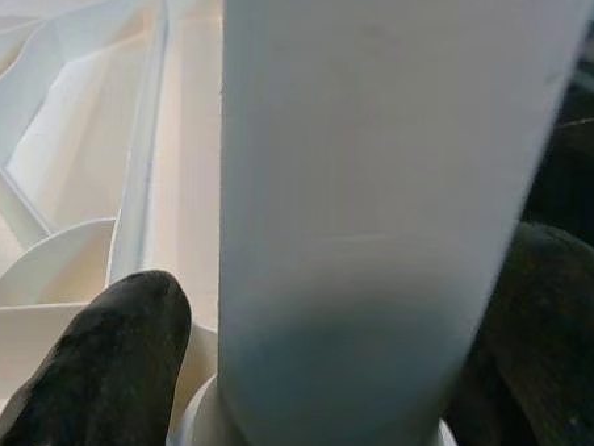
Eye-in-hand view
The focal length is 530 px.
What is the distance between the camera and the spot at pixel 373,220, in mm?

58 mm

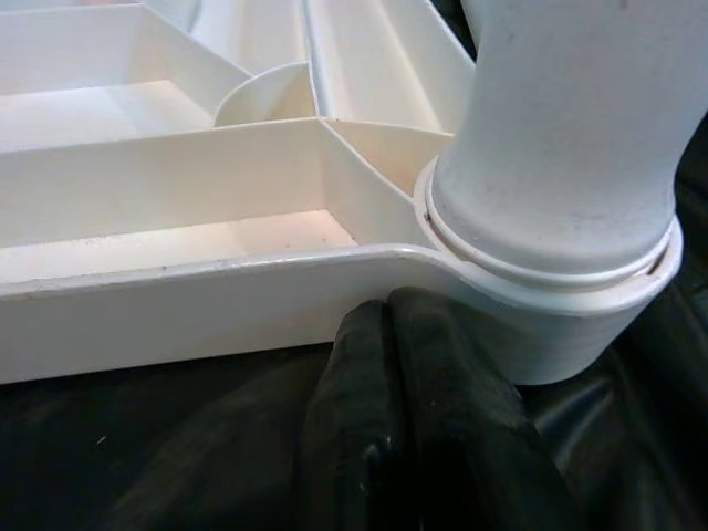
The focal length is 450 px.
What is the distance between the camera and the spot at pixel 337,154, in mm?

131 mm

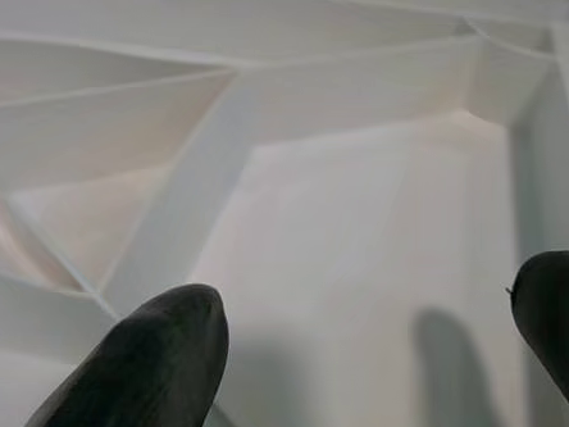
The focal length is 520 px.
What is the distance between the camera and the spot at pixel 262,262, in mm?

157 mm

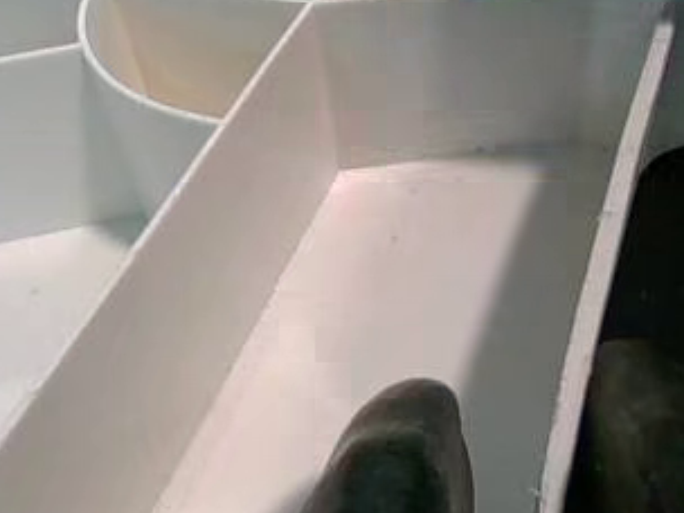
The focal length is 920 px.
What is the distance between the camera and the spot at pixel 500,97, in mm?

163 mm

